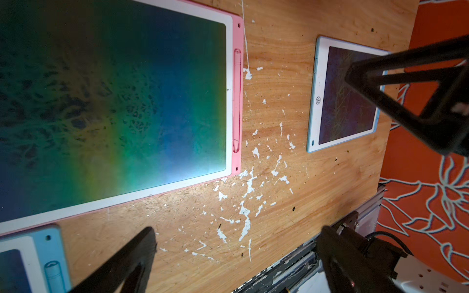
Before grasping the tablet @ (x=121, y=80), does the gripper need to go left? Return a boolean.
True

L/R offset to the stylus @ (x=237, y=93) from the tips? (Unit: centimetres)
0.1 centimetres right.

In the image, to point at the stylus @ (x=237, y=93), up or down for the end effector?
Up.

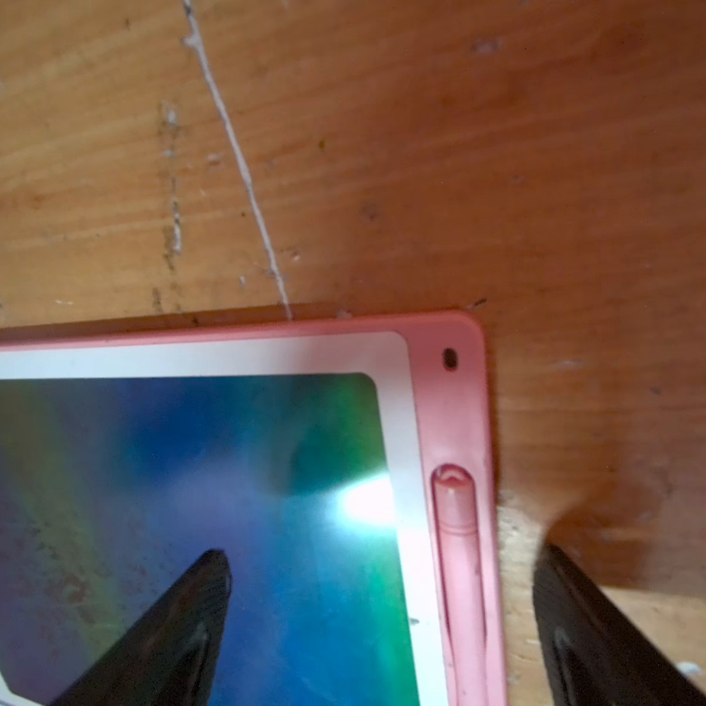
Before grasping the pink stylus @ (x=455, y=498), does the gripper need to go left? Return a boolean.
False

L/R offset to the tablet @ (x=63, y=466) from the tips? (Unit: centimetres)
11.2 centimetres left.

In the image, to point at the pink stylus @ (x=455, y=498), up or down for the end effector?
Up.

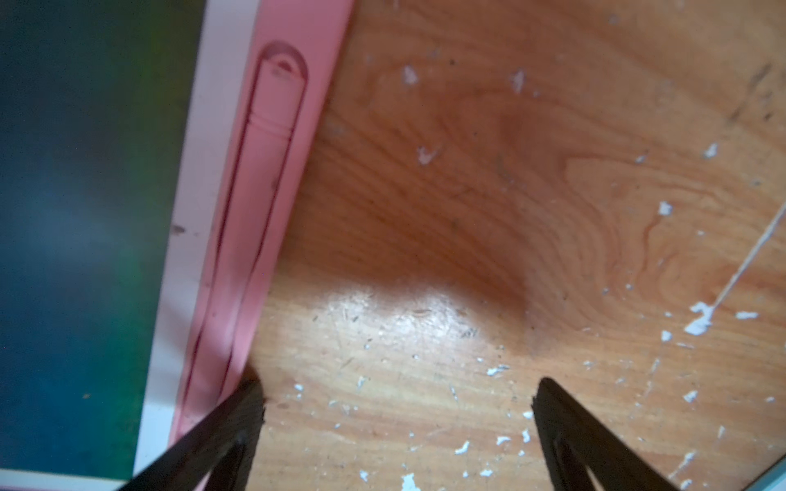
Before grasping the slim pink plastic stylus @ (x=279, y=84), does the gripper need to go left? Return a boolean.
True

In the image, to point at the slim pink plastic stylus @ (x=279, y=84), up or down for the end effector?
Up.

